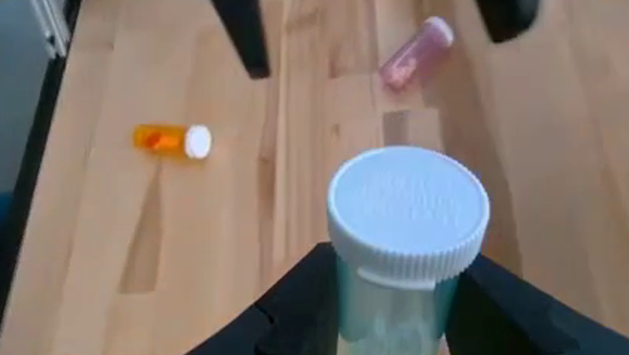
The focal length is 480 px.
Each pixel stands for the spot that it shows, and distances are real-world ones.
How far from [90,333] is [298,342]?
37.0 cm

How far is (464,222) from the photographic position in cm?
7.9

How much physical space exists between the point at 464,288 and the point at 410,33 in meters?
0.354

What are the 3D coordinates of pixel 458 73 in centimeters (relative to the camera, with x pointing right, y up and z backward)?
(11.5, 8.3, -37.8)

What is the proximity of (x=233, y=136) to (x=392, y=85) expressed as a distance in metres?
0.139

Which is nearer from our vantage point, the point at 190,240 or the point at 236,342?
the point at 236,342

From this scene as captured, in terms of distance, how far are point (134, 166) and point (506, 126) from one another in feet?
1.011

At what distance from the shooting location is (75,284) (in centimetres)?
39.8

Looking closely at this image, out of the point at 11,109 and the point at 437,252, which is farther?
the point at 11,109

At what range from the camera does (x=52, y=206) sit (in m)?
0.434

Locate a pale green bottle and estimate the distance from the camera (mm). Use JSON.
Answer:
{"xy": [400, 281], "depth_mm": 80}

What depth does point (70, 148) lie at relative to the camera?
0.455 meters

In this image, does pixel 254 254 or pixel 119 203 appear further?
pixel 119 203

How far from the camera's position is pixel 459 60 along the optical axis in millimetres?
382

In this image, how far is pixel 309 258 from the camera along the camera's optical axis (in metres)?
0.095

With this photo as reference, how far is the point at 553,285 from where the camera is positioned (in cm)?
30.2

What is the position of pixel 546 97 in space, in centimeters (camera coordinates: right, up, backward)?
(17.4, 6.0, -35.1)

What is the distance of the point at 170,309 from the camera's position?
14.49 inches
